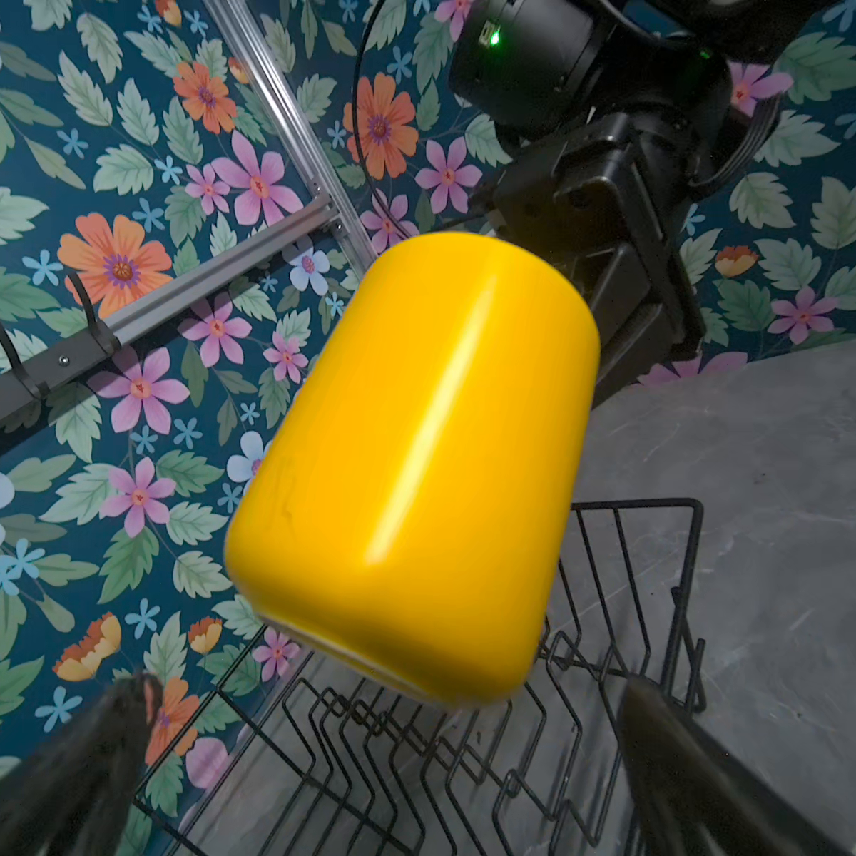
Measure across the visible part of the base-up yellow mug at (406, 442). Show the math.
Actual size ≈ 7.1 cm
Edge pixels: (301, 388), (565, 523)
Size in pixels = √((565 − 301)² + (523 − 388)²) = 297 px
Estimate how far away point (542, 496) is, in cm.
10.9
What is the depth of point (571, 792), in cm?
30.3
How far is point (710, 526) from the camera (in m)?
0.401
